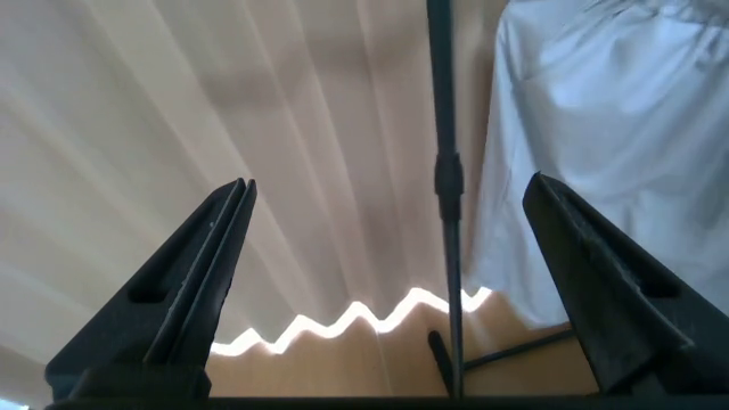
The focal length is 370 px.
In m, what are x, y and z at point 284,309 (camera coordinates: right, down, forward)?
(-0.185, 0.255, 0.893)

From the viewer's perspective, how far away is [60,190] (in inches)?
22.13

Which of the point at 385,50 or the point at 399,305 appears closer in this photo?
the point at 385,50

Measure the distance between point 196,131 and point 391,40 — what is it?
29.7cm

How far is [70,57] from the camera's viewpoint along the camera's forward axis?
1.430 ft

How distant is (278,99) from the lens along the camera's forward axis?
1.688 ft

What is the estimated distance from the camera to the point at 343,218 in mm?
702

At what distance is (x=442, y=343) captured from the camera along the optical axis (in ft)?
3.329

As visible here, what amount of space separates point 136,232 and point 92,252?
0.328ft

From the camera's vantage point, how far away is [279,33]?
1.492ft

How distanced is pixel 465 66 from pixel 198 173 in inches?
16.88

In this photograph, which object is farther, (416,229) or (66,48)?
(416,229)

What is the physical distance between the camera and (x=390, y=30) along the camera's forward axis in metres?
0.479

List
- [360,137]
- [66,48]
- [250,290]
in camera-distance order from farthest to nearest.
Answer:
[250,290], [360,137], [66,48]

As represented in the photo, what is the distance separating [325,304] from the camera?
907 millimetres

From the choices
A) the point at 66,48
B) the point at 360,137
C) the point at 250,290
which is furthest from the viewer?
the point at 250,290

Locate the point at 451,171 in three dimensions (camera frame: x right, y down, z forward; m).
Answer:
(0.069, -0.025, 0.284)

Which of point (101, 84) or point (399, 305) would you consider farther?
point (399, 305)

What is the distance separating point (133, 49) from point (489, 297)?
1.044 m

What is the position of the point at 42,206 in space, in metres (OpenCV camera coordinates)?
(-0.504, 0.005, 0.580)

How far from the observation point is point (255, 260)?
2.432ft

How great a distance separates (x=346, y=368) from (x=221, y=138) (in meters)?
0.742

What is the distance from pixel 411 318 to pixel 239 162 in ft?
2.351
